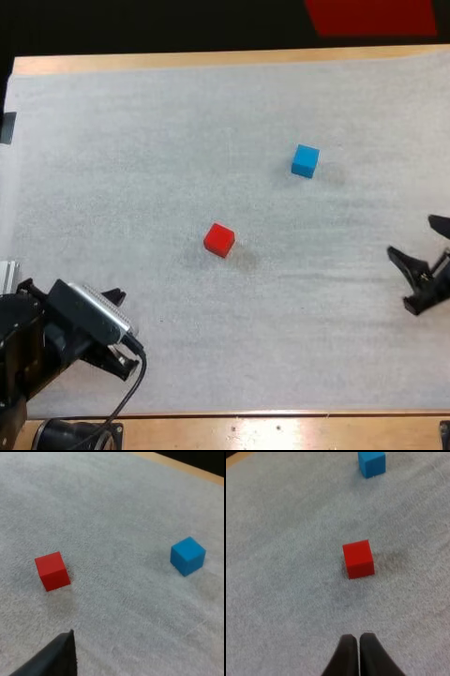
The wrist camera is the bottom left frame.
Jaw opening for the red cube at pixel column 53, row 570? Reply in plain English.
Answer: About 40 millimeters, judging by the image.
I want to know how far the red cube at pixel column 53, row 570 is from the camera. Reply in plain English.
Answer: Approximately 432 millimeters.
